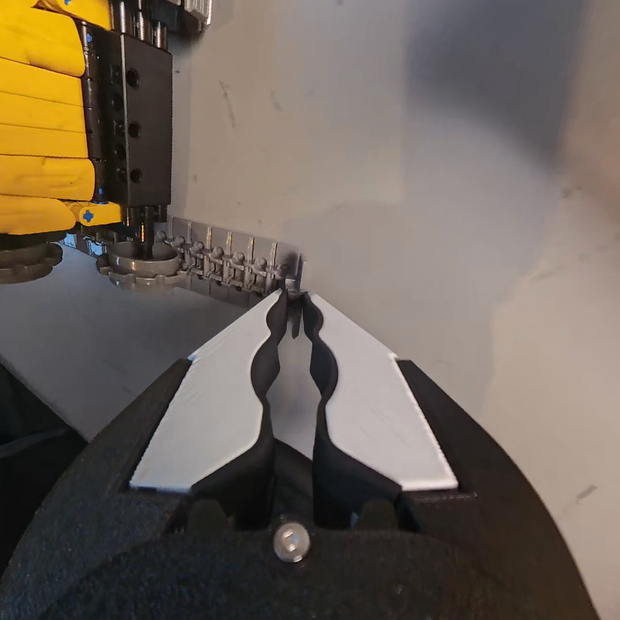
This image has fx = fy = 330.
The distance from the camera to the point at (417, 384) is 3.4 inches.
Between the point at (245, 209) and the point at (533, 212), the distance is 4.6 inches.
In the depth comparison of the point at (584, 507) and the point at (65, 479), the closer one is the point at (65, 479).
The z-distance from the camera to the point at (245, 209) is 6.3 inches.
